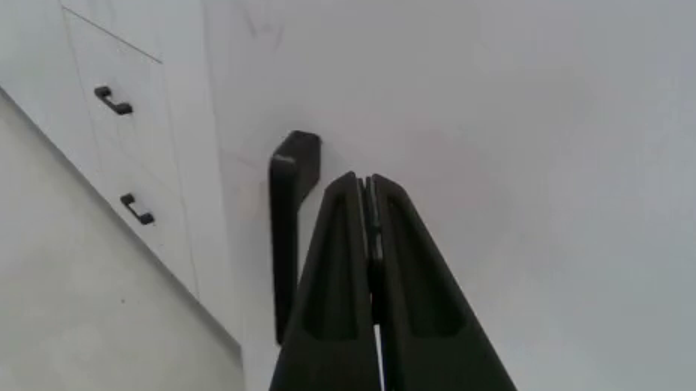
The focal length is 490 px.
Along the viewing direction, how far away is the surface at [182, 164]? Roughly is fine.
72 cm
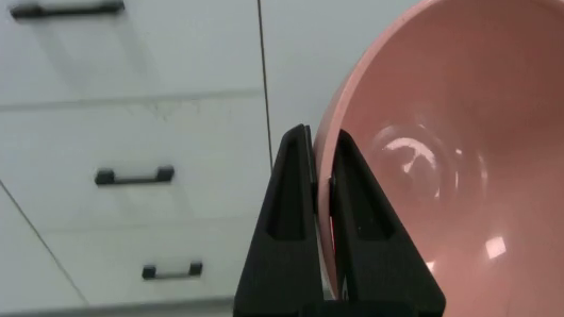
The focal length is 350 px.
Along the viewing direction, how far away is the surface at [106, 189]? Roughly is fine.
51 cm
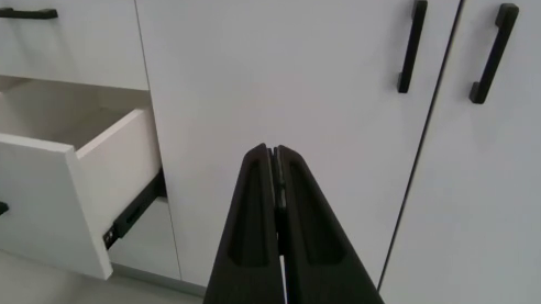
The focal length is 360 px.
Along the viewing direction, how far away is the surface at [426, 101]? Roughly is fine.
46 cm
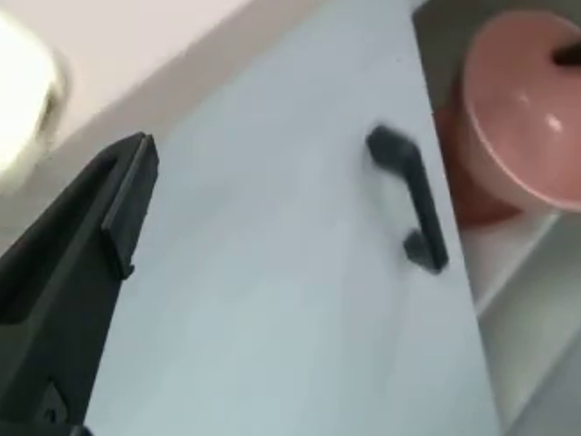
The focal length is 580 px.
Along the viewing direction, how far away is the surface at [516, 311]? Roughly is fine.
78 cm
